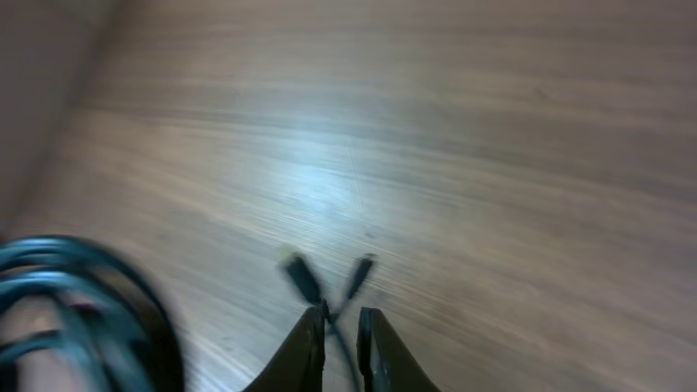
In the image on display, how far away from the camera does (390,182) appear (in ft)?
1.229

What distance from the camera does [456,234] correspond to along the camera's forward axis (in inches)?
13.11

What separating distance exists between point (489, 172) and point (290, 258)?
0.226m

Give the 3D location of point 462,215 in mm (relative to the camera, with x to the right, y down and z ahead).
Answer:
(112, 19, 336)

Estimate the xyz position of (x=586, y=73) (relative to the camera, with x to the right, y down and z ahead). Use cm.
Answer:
(22.2, -11.2, 32.1)

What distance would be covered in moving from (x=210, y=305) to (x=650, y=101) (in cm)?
49.3

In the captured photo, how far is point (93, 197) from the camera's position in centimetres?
59.1

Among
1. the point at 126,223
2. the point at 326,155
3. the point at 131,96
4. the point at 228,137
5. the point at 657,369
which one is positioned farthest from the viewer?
the point at 131,96

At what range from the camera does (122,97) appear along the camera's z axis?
63.2 centimetres

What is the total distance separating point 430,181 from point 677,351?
0.732ft

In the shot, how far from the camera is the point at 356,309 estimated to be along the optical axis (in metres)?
0.354

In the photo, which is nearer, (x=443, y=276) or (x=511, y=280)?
(x=511, y=280)

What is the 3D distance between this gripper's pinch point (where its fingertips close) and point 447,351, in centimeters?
25.6

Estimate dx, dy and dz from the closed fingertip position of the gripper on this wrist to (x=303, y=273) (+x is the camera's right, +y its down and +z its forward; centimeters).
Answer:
(-4.4, 4.8, 27.8)

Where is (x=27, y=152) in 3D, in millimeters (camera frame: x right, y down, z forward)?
(-616, -82, 680)

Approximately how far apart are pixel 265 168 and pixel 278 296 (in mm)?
160

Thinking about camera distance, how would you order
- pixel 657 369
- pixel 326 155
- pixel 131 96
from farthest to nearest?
pixel 131 96, pixel 326 155, pixel 657 369

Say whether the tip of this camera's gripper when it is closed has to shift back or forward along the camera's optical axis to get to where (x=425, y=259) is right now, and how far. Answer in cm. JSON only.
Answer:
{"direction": "forward", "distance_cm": 24.4}

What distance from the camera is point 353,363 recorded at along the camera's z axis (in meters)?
0.342

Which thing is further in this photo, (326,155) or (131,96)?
(131,96)

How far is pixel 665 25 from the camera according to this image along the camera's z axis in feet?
1.000

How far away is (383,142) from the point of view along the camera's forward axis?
390mm

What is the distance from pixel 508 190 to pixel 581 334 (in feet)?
0.425

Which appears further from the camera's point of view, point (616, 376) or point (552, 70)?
point (552, 70)

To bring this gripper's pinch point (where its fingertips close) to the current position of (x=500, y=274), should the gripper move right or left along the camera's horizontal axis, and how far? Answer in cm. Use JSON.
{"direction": "right", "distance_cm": 13.7}

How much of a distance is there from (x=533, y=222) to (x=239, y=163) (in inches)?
13.90

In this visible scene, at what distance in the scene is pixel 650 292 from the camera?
0.264 m
